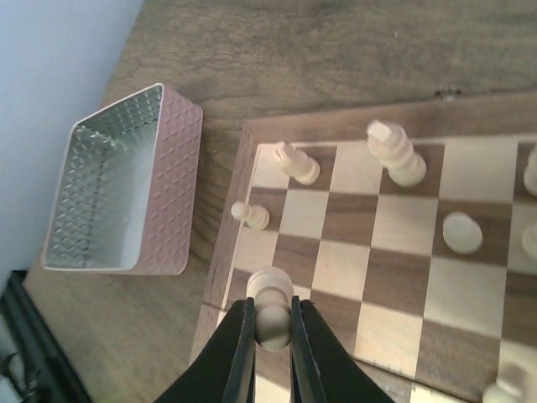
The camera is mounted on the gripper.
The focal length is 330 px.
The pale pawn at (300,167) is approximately 0.6 inches in width.
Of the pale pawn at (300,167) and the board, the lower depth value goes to the board.
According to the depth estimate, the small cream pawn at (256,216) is 8.5 inches from the camera.
